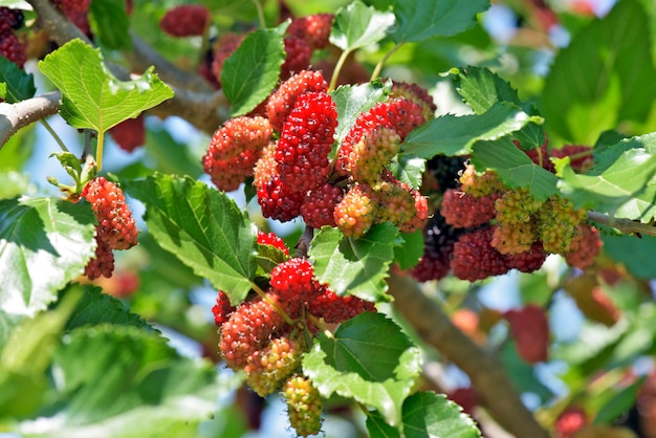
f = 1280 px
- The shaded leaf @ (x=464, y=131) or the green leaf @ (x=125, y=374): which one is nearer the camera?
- the green leaf
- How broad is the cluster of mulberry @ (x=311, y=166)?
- 4.7 cm
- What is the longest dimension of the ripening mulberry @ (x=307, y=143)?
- 2.4 cm
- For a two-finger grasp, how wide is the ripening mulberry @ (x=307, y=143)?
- 1.2 cm
